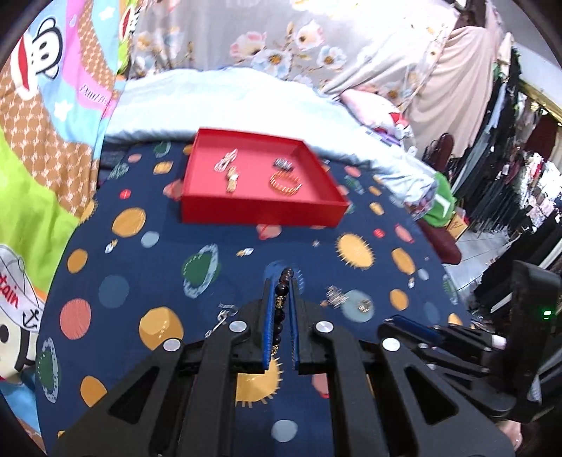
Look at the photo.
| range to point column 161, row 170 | 34.1 centimeters |
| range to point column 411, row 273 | 32.9 centimeters |
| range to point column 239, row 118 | 51.5 centimeters |
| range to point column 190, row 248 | 25.0 centimeters |
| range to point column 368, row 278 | 29.5 centimeters |
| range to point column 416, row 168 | 74.7 centimeters |
